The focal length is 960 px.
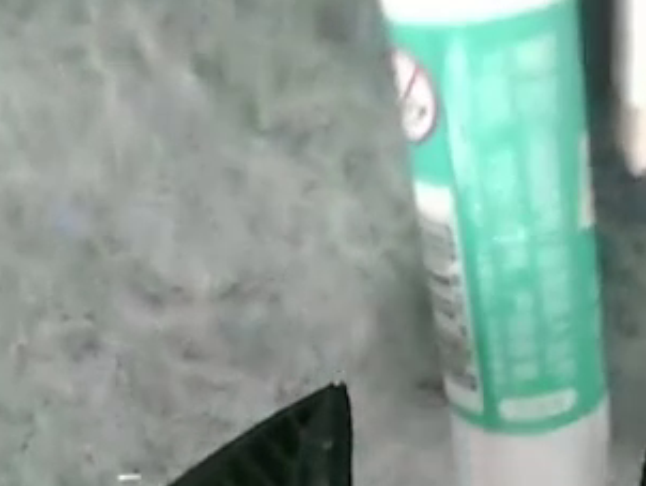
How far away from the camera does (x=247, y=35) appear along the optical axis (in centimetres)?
11.7

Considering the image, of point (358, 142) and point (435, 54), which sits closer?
point (435, 54)

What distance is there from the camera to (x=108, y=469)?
145 mm

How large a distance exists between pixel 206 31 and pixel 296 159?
0.061 ft

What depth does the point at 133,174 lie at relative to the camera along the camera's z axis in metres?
0.126

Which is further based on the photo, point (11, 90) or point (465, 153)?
point (11, 90)

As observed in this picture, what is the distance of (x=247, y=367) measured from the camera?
0.444 ft

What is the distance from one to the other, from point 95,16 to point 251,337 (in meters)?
0.045

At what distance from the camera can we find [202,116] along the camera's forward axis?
12.2 cm

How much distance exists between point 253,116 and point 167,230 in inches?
0.77

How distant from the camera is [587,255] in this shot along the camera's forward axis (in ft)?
0.354

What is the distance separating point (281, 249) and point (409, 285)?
18 mm

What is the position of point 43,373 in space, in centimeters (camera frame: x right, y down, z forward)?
(-3.9, 1.8, 14.0)

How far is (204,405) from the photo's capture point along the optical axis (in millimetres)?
139

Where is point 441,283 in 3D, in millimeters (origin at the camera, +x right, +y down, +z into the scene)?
(14, 5, 111)

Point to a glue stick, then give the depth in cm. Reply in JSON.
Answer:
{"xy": [493, 183], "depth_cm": 10.2}

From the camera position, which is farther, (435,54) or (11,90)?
(11,90)

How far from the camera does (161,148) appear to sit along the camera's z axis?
0.408 feet
